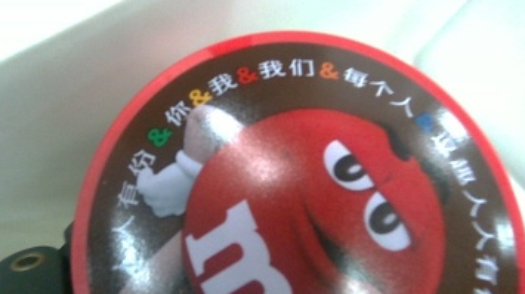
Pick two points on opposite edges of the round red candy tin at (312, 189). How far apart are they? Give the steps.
Physical size ≈ 5.7 cm
Edges: (83, 188), (511, 190)
Apparent size = √((511 - 83)² + (190 - 188)²) = 428 px
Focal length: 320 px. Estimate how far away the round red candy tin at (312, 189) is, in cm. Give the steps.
Distance from the camera = focal length × physical size / apparent size = 320 × 5.7 / 428 = 4.3 cm
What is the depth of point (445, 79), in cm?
12.8
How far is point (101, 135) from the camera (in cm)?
6.9
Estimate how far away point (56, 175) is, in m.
0.071
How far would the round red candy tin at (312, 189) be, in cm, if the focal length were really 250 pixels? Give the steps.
Distance from the camera = focal length × physical size / apparent size = 250 × 5.7 / 428 = 3.3 cm
